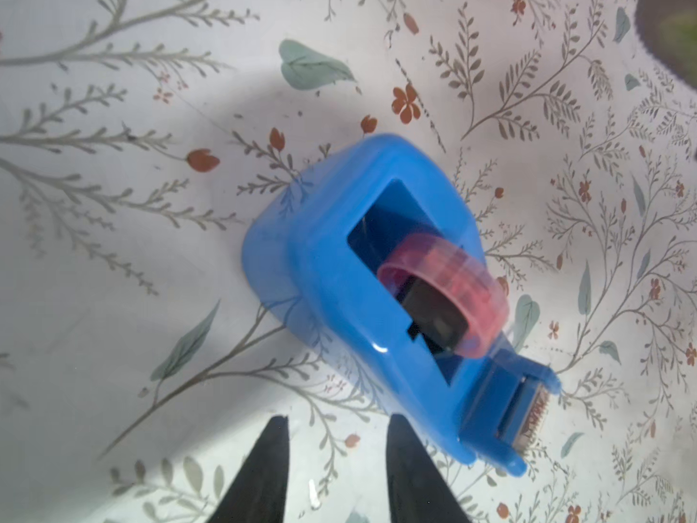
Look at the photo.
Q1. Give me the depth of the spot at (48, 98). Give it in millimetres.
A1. 87 millimetres.

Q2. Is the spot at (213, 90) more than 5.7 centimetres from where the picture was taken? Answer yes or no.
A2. Yes.

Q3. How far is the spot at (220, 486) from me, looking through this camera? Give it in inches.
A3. 4.2 inches.

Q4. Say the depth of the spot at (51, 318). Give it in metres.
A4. 0.087 metres.

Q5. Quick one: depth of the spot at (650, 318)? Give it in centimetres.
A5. 24.4 centimetres.

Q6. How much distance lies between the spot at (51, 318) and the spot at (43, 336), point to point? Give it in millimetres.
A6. 5 millimetres.

